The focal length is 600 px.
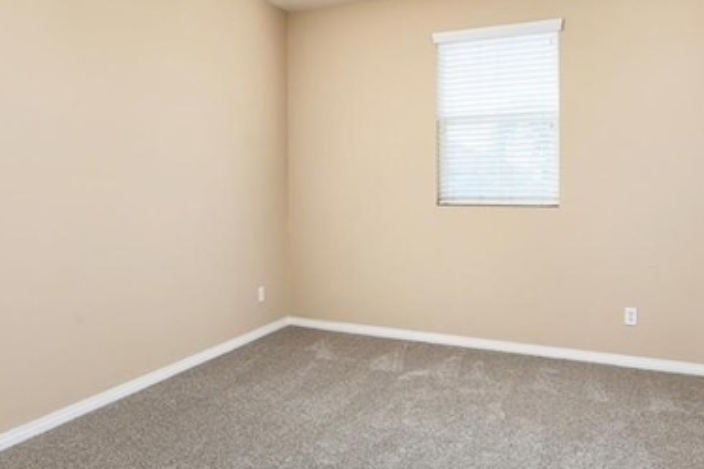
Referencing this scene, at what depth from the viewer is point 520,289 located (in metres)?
4.53

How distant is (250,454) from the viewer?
111 inches

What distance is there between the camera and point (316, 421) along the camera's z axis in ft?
10.6

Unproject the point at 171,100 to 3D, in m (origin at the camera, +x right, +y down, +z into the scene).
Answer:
(-1.18, -0.88, 3.78)

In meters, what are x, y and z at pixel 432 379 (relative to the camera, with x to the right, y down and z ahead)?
(0.50, 0.91, 3.94)

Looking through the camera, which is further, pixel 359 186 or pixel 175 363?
pixel 359 186

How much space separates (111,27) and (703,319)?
13.5ft

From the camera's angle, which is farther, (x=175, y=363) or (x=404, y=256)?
(x=404, y=256)

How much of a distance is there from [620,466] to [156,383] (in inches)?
101

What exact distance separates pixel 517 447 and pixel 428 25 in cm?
311

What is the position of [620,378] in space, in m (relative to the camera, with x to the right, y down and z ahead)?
(1.69, 0.90, 4.03)

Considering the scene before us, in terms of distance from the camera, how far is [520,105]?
444 cm

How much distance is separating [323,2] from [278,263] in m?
2.24

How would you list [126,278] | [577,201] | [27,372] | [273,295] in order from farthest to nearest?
[273,295] → [577,201] → [126,278] → [27,372]

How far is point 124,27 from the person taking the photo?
3343 millimetres

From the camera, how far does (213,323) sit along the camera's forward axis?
14.2 feet

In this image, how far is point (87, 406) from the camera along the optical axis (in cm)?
327

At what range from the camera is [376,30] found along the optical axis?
4810mm

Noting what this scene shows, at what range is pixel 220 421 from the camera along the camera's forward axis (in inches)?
126

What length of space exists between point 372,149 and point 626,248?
1.99 meters

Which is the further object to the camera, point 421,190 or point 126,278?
point 421,190

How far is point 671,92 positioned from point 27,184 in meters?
3.95

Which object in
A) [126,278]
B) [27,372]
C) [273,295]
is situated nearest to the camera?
[27,372]
